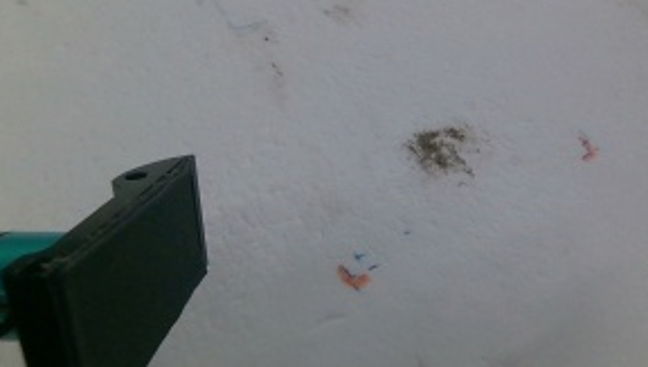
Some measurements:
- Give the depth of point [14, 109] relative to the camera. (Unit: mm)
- 153 mm from the camera.
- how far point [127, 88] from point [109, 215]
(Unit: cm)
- About 9.8 cm apart.
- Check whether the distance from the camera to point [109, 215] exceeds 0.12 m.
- no
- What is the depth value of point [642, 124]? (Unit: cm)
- Looks like 17.3 cm.
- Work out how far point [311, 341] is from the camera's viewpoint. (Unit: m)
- It's about 0.125 m away.
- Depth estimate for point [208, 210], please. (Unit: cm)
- Maybe 14.1 cm.
